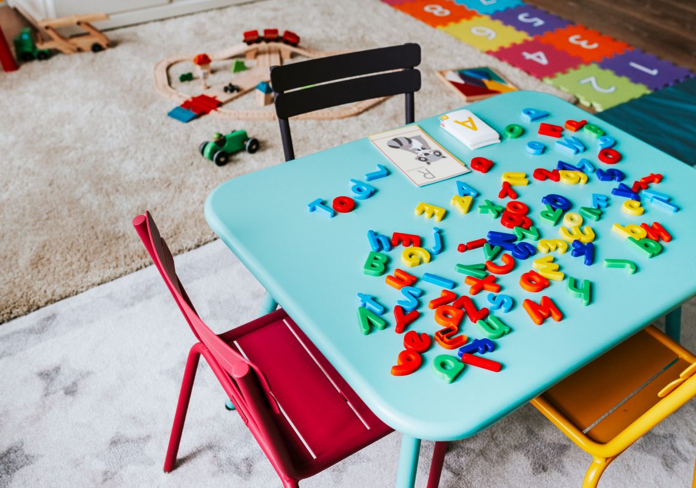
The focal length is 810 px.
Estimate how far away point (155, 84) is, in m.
2.514
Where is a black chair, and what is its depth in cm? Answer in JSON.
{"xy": [344, 86], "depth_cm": 166.1}
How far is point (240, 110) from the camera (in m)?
2.397
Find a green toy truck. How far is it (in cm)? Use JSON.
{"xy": [228, 146], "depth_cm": 220.1}
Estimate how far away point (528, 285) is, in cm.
130.4
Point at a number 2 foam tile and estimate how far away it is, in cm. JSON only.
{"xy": [598, 86], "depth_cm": 254.5}
